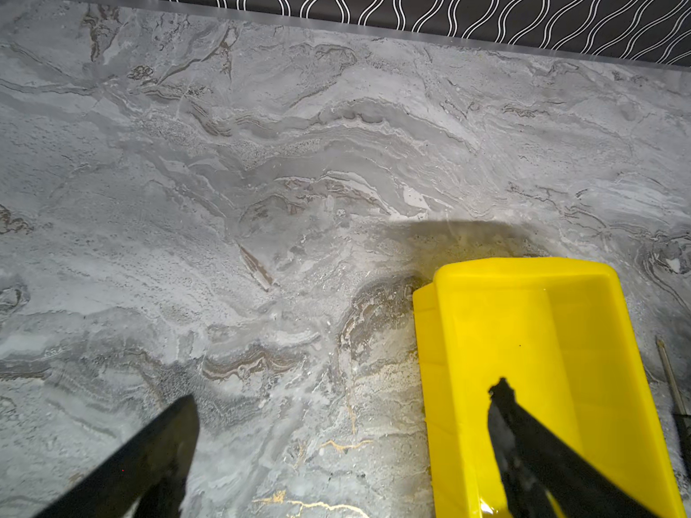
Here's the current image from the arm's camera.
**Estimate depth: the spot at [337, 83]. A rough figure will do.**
~14 inches.

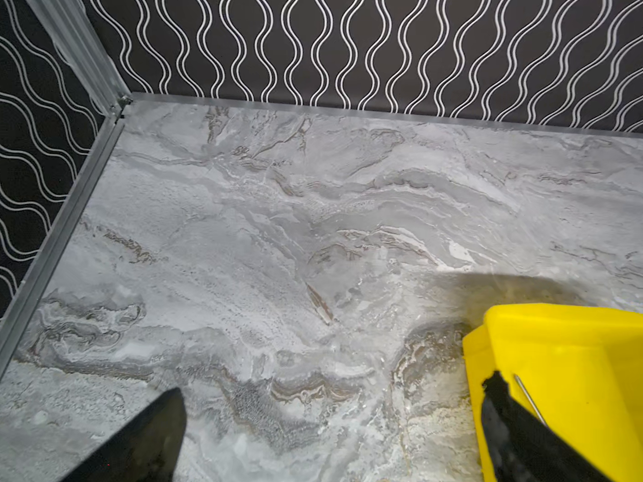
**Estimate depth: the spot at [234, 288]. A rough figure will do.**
~14 inches.

